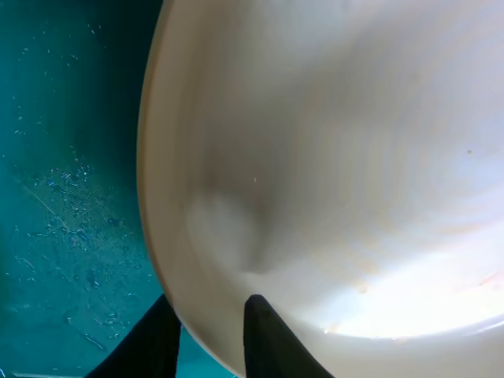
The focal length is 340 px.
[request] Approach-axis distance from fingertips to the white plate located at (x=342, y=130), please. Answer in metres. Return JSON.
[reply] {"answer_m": 0.019}
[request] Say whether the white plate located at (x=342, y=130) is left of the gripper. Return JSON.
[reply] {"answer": false}
